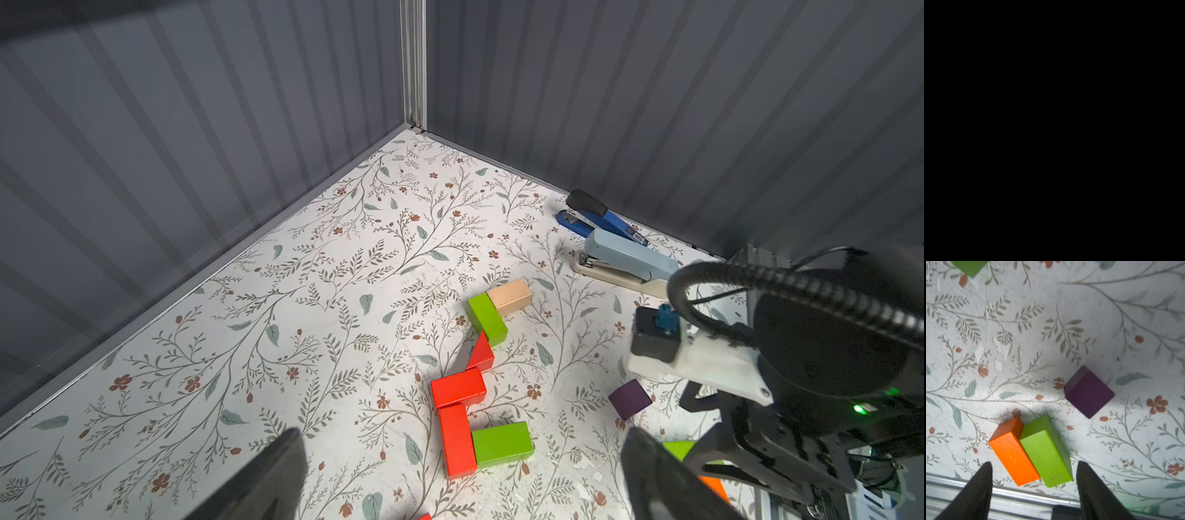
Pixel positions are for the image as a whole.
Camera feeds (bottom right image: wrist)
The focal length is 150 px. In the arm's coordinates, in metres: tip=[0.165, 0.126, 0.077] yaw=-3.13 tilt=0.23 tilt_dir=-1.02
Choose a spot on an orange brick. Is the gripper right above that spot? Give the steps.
Orange brick: pixel (1013, 454)
Spot straight below the gripper: (1043, 433)
Error right in the image ≈ -0.029 m
Error up in the image ≈ -0.025 m
Image right, in the arm's axes = (cos(yaw), sin(yaw)) = (cos(-3.13), sin(-3.13)) = (-1.000, -0.012)
Image up, in the arm's axes = (-sin(yaw), cos(yaw)) = (0.012, -1.000)
Move = error right · image right + error up · image up = -0.029 · (-1.000, -0.012) + (-0.025) · (0.012, -1.000) = (0.029, 0.025) m
Goal = tip + move = (0.165, 0.126) + (0.029, 0.025) = (0.194, 0.151) m
Length of the move = √(0.029² + 0.025²) = 0.038 m
Lined up (within 0.02 m)? 0.038 ≥ 0.02, so no
